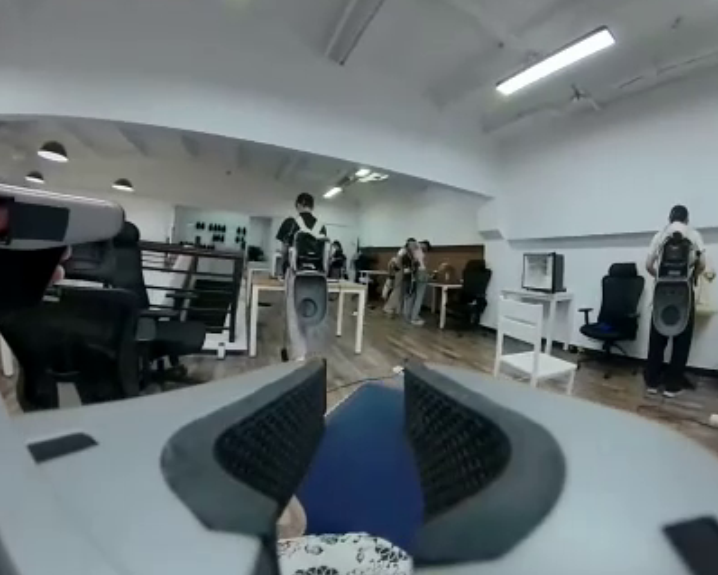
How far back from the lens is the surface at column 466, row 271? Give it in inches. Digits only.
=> 157.5
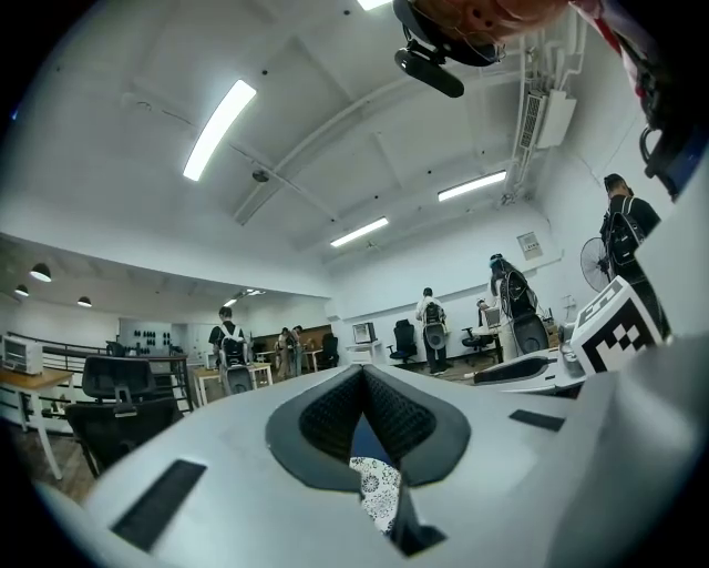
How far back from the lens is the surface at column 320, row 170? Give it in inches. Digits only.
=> 85.4
